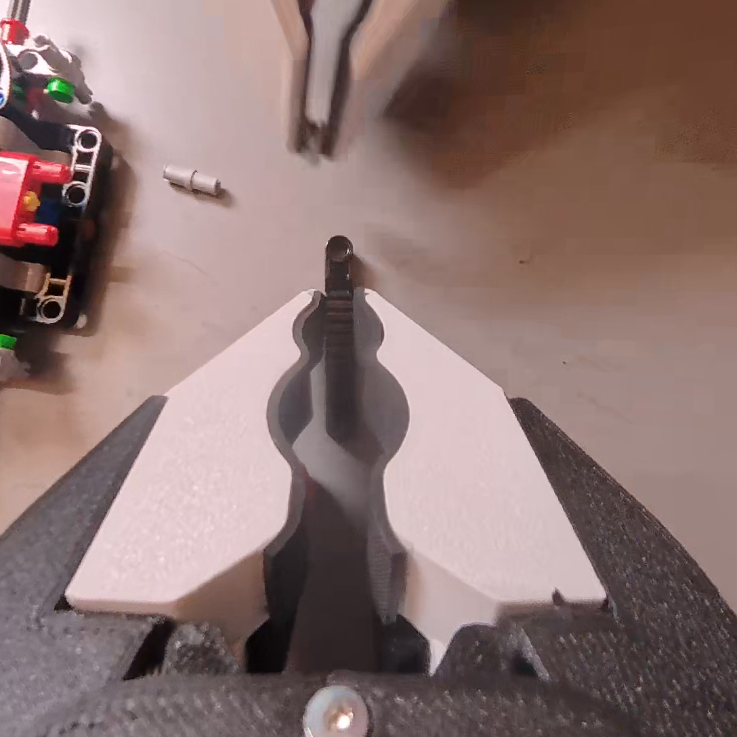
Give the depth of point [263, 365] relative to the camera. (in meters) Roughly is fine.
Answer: 0.10 meters
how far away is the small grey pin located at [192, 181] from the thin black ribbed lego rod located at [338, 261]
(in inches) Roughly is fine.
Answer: 2 inches
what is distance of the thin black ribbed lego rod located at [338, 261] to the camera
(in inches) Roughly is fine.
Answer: 6 inches
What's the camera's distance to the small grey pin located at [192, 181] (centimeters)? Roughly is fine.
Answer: 15 centimeters
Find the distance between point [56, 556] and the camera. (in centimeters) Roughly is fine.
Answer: 7 centimeters
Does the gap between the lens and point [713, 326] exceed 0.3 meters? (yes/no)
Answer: No
